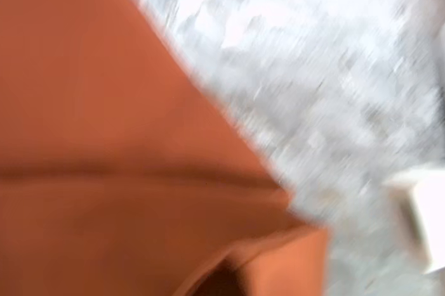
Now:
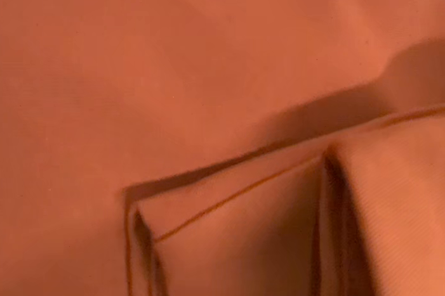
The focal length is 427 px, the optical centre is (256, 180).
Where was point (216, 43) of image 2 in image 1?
[232, 134]
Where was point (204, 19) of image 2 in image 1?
[228, 122]
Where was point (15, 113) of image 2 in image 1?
[145, 148]
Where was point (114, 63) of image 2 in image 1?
[187, 134]
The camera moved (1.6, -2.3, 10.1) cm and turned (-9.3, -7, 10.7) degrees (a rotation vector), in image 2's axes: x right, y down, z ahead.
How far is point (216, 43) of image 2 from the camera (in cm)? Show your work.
Match in image 1: (232, 134)
Lens distortion: small, but non-square pixels can throw off triangulation
Depth by eye ≈ 10.3 cm
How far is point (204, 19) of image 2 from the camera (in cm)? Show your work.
Match in image 1: (228, 122)
Lens distortion: small, but non-square pixels can throw off triangulation
Depth by eye ≈ 10.2 cm
